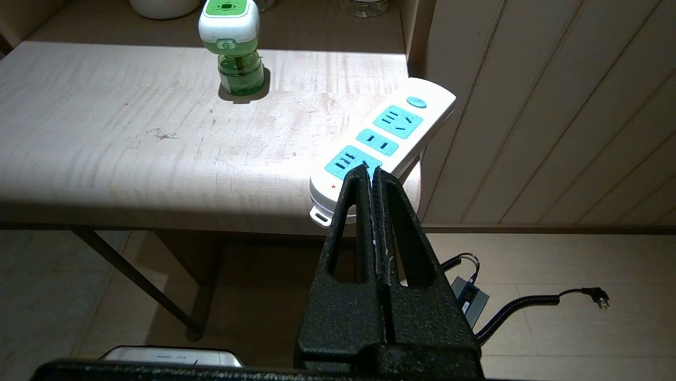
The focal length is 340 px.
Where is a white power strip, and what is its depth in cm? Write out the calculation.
Position in the image: (385, 143)
Opposite edges: (356, 124), (398, 176)
Apparent size = sqrt((398 - 356)^2 + (176 - 124)^2) = 67 px
Real size: about 5.6 cm
Depth = focal length * real size / apparent size = 340 * 5.6 / 67 = 28.4 cm
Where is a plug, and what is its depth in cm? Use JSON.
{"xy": [596, 298], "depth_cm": 99.0}
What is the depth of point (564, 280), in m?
1.021
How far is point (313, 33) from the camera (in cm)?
43.5
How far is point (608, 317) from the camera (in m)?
0.962
